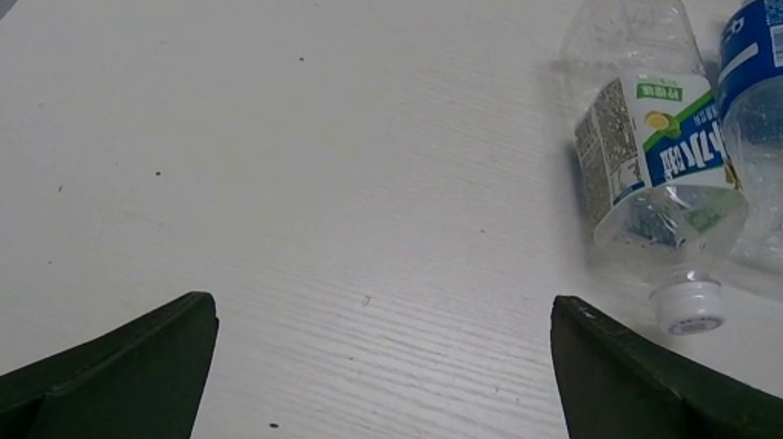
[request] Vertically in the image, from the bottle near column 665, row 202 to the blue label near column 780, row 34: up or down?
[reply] up
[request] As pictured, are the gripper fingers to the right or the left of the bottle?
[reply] left
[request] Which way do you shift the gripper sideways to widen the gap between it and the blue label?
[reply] left
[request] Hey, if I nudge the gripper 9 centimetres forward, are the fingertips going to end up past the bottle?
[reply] Nope.
